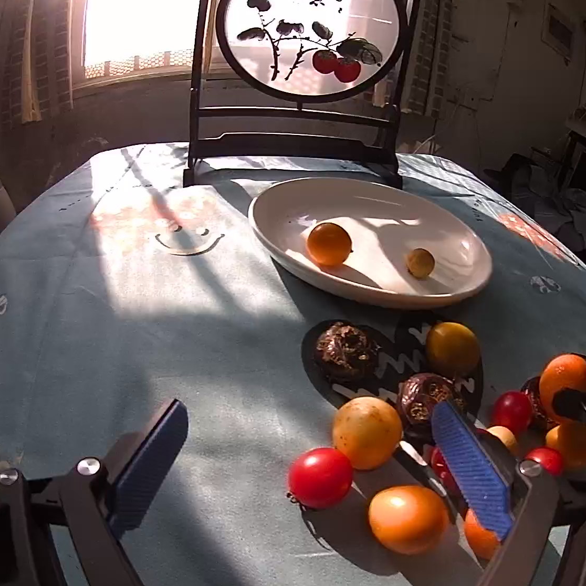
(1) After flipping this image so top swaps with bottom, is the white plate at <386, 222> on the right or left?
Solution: right
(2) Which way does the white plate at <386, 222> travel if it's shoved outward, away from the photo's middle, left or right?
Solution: right
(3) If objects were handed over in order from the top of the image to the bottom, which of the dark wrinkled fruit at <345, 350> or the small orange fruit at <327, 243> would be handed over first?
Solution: the small orange fruit
